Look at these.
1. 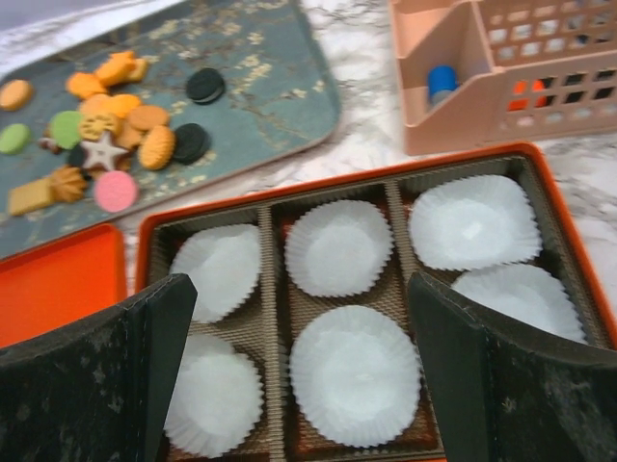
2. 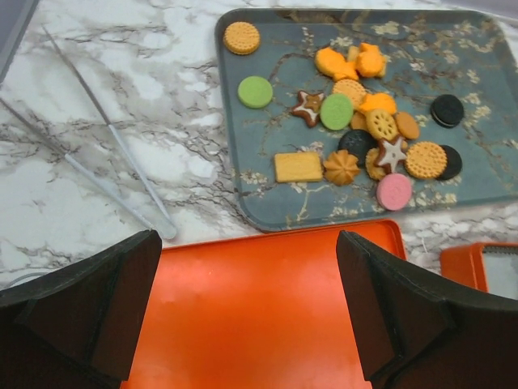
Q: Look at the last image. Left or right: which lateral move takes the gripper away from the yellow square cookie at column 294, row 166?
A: left
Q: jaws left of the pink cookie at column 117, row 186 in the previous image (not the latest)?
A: Nope.
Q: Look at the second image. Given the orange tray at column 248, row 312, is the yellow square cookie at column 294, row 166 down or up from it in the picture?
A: up
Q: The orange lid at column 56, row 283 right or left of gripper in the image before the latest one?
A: left
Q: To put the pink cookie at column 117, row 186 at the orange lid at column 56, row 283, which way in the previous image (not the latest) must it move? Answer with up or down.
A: down
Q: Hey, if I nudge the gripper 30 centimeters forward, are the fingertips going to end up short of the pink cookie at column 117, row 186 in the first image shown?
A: Nope.
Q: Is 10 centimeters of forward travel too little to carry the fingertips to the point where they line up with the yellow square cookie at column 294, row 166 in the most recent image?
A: Yep.
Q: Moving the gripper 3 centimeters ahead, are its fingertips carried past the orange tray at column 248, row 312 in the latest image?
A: Nope.
